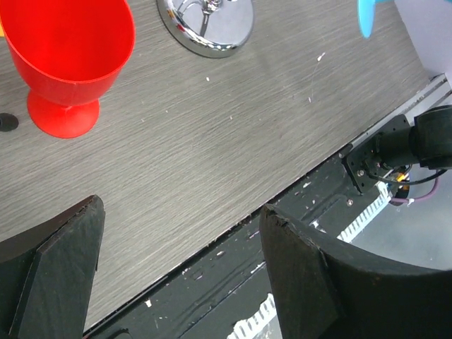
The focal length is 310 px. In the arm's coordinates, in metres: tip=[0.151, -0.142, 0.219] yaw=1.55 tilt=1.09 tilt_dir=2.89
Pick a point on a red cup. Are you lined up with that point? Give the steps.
Red cup: at (69, 37)
Spot straight below the gripper: (108, 216)
Gap right in the image ≈ -0.055 m
Gap up in the image ≈ 0.145 m
Image right, in the arm's axes = (cos(yaw), sin(yaw)) = (cos(1.55), sin(1.55)) = (0.021, 1.000)
Image up, in the arm's axes = (-sin(yaw), cos(yaw)) = (-1.000, 0.021)
Move = gap right * image right + gap up * image up = -0.055 * (0.021, 1.000) + 0.145 * (-1.000, 0.021) = (-0.146, -0.052) m
Target = tip + move = (0.151, -0.142) + (-0.146, -0.052) = (0.005, -0.194) m
Length of the move = sqrt((-0.146)^2 + (-0.052)^2) = 0.155 m
Lined up (within 0.02 m)? 0.155 >= 0.02, so no
